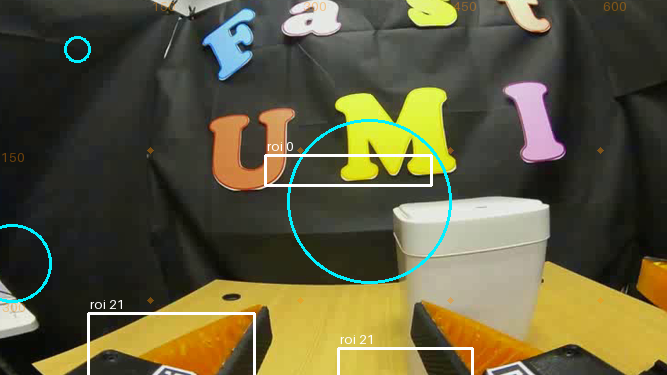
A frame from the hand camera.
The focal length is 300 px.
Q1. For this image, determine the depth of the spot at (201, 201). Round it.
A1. 83 cm

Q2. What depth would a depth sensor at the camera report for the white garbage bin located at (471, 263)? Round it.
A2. 27 cm

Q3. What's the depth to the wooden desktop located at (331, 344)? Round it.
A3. 44 cm

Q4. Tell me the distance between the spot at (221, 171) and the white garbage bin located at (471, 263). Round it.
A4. 76 cm

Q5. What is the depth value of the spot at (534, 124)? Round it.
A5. 70 cm

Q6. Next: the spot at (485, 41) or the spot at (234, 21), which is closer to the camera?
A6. The spot at (485, 41)

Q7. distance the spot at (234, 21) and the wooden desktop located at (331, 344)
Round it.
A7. 116 cm

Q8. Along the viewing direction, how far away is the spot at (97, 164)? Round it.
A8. 63 cm

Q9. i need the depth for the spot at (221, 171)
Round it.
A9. 84 cm

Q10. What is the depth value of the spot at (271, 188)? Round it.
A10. 82 cm

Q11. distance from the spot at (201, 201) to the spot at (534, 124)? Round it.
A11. 105 cm

